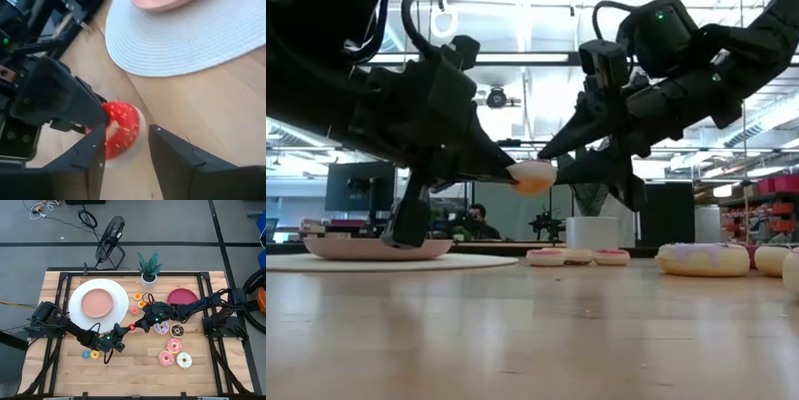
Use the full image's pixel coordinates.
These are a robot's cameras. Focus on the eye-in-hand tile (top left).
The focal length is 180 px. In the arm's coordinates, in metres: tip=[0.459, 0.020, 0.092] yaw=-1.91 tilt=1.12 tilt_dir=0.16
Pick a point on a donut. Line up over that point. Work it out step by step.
Donut: at (122, 132)
Where the gripper would land: (197, 160)
Offset right in the picture: about -0.014 m
Offset up in the picture: about 0.007 m
Picture right, in the arm's axes = (cos(yaw), sin(yaw)) = (cos(-1.91), sin(-1.91)) = (-0.333, -0.943)
Picture up, in the arm's axes = (-sin(yaw), cos(yaw)) = (0.943, -0.333)
Move = offset right * picture right + offset up * picture up = -0.014 * (-0.333, -0.943) + 0.007 * (0.943, -0.333) = (0.011, 0.011) m
Goal = tip + move = (0.459, 0.020) + (0.011, 0.011) = (0.470, 0.031) m
Distance to move = sqrt(0.011^2 + 0.011^2) = 0.016 m
Lined up before moving (within 0.02 m)? 0.016 < 0.02, so yes
